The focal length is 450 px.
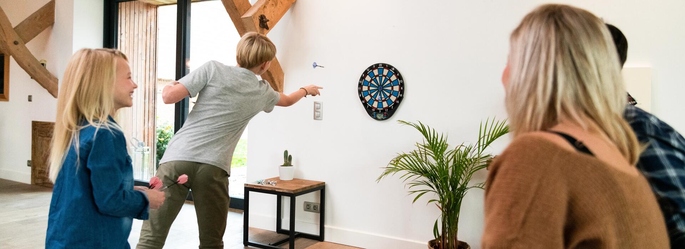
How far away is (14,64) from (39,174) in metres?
1.56

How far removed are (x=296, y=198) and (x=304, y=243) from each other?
15.1 inches

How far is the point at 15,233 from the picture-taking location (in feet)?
11.3

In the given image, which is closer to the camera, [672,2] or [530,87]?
[530,87]

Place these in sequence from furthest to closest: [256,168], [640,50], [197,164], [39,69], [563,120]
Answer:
[39,69]
[256,168]
[640,50]
[197,164]
[563,120]

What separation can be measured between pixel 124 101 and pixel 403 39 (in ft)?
7.03

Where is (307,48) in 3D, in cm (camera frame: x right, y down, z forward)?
(-28, -61, 360)

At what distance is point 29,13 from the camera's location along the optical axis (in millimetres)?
5645

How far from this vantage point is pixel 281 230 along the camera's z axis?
3674 millimetres

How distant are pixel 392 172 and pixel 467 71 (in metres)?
0.88

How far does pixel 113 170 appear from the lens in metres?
1.32

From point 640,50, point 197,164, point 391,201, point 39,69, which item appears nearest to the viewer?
point 197,164

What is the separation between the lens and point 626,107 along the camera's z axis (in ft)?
3.73

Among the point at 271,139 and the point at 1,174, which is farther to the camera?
the point at 1,174

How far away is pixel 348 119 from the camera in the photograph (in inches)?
135

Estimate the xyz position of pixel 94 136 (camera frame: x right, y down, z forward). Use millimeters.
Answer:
(-724, 36, 1310)

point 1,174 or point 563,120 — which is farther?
point 1,174

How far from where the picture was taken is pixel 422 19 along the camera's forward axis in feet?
10.3

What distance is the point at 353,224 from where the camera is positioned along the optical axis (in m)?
3.40

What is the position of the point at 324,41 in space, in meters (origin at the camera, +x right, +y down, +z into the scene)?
(-0.14, -0.65, 3.52)

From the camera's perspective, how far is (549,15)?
0.78 m

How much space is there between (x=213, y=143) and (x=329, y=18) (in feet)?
5.52

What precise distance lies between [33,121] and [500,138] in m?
5.53
